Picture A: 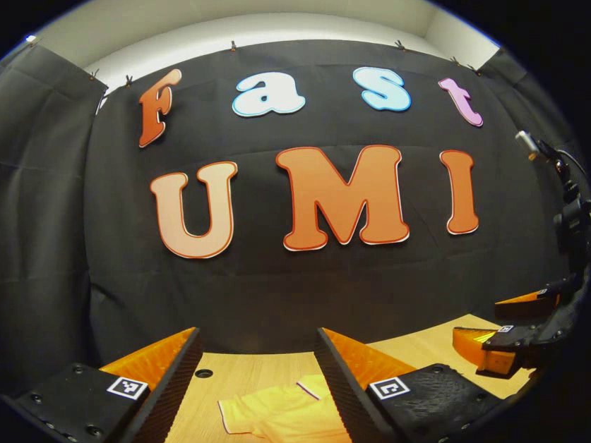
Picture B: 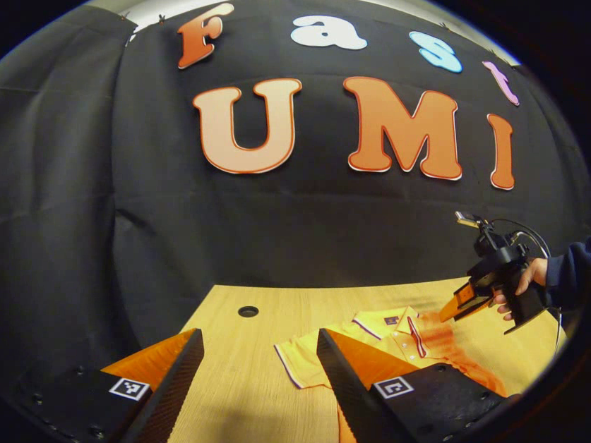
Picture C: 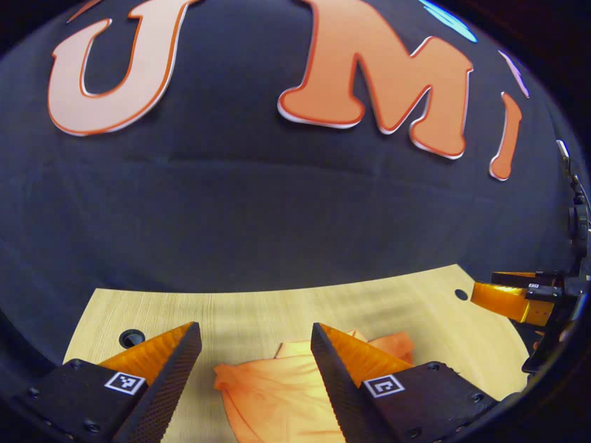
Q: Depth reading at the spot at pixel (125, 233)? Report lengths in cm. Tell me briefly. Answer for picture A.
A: About 62.1cm.
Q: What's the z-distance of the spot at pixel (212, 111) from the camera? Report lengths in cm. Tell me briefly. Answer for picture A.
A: 68.9cm from the camera.
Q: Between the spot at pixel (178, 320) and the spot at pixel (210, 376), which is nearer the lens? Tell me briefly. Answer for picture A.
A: Should be the spot at pixel (210, 376).
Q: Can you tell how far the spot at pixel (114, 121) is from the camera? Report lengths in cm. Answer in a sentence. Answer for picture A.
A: The depth is 64.1cm.
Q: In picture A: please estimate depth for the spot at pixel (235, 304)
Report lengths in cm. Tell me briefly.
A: Somewhere near 63.6cm.
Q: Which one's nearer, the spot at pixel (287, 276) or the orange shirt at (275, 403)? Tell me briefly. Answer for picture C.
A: Looks like the orange shirt at (275, 403).
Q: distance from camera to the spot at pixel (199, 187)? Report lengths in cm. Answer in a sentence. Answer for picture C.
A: I'd estimate 31.2cm.
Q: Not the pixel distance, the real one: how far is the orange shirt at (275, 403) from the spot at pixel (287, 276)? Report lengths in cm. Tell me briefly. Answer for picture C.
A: About 29.1cm apart.
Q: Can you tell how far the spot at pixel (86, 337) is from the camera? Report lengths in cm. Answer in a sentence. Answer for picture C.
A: I'd estimate 23.8cm.
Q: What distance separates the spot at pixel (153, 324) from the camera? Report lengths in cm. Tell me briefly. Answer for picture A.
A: 58.9cm or so.
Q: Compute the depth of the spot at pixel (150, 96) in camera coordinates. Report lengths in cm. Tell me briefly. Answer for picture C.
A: Somewhere near 21.5cm.
